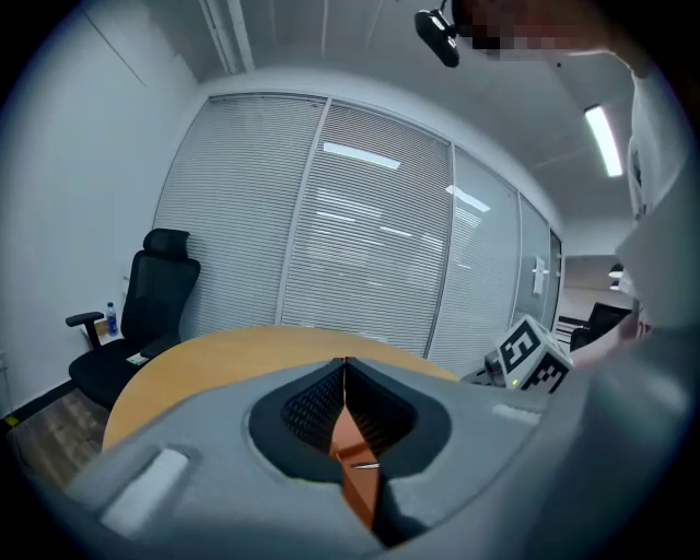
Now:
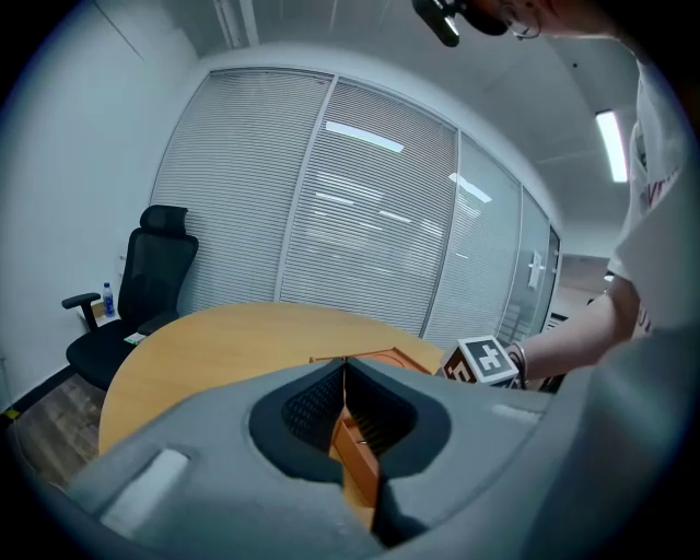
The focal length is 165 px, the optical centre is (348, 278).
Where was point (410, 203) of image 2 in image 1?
[409, 218]
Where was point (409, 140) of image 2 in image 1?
[405, 156]
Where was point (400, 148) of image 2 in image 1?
[397, 164]
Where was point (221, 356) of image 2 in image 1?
[224, 381]
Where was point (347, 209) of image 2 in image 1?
[347, 227]
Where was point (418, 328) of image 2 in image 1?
[424, 343]
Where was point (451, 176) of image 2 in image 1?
[448, 188]
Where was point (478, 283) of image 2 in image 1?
[482, 293]
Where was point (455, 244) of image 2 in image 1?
[457, 255]
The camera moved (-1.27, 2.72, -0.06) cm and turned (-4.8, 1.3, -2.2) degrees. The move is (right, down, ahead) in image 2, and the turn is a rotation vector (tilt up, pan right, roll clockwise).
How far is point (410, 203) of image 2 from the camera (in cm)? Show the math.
Match in image 1: (409, 218)
Lens distortion: small
Corrected for the turn = (409, 218) rotated by (4.8, -1.3, 2.2) degrees = (409, 205)
Shift in y = 205 − 203 = 2 px, too small to triangulate
Estimated depth ≈ 105.8 cm
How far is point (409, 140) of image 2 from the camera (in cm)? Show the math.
Match in image 1: (405, 156)
Lens distortion: too large to triangulate
Estimated depth ≈ 97.9 cm
